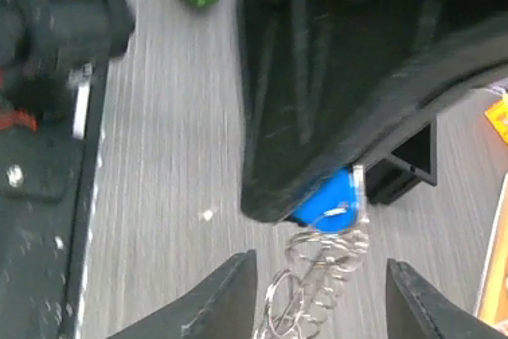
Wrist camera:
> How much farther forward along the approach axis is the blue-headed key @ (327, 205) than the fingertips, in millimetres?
27
